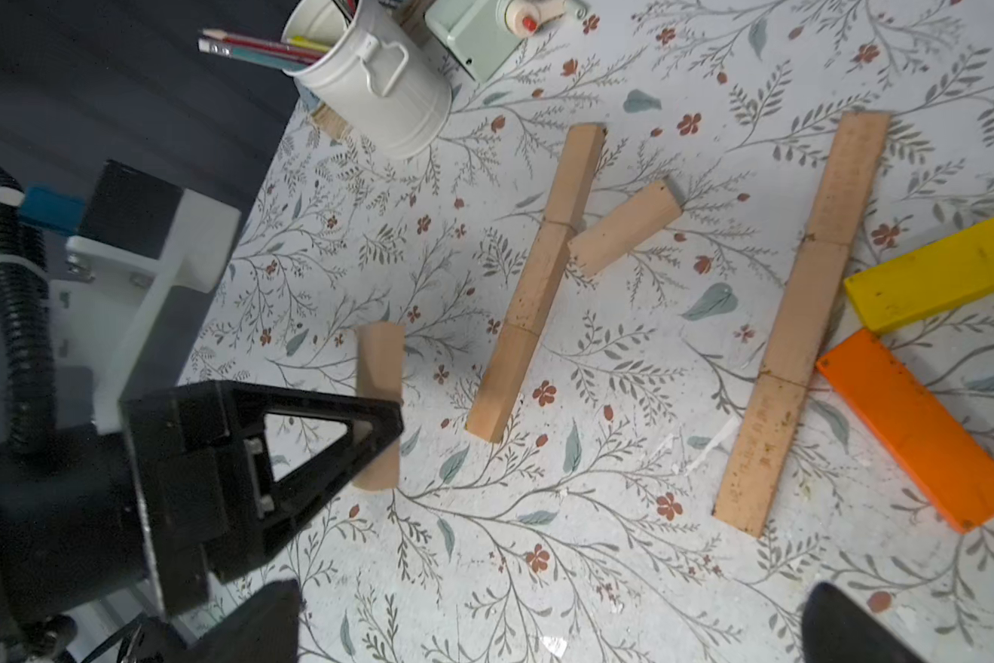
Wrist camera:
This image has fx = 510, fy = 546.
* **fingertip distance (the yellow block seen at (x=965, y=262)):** 259 millimeters
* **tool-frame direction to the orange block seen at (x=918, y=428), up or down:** down
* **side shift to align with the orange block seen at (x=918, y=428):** 167 millimeters right
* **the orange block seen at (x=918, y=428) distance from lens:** 234 millimeters
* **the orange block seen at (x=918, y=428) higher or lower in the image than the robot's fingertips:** higher
